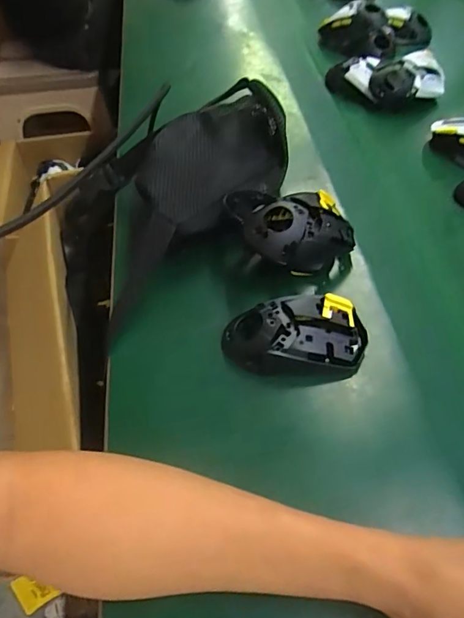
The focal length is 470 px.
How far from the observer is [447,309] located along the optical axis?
43.0 centimetres

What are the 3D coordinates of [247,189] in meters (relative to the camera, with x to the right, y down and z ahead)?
(0.016, -0.119, 0.468)

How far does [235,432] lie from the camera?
14.64 inches

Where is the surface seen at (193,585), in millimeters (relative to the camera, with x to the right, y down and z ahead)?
(-23, 161, 272)

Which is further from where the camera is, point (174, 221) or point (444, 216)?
point (444, 216)

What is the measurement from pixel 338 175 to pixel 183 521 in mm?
431

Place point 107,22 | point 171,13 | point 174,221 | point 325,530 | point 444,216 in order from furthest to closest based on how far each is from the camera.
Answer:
point 107,22
point 171,13
point 444,216
point 174,221
point 325,530

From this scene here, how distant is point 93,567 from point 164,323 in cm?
21.0

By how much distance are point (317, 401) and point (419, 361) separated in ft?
0.31

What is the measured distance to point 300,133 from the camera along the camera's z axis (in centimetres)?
59.9

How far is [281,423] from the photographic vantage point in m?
0.37

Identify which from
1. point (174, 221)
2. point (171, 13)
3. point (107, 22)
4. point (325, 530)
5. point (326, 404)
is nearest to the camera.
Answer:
point (325, 530)

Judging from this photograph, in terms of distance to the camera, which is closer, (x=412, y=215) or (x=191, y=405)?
(x=191, y=405)

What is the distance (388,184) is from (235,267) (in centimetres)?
23.2

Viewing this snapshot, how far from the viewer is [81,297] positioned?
2.261ft

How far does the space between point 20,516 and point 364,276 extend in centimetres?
34.5

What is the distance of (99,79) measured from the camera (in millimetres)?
1207

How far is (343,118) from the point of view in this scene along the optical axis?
0.65 m

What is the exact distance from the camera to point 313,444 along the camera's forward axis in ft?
1.20

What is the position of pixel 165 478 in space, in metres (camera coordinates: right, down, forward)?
(-0.041, 0.105, 0.288)

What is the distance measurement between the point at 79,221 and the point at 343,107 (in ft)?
1.42

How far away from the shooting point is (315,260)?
440mm

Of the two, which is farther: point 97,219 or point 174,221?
point 97,219
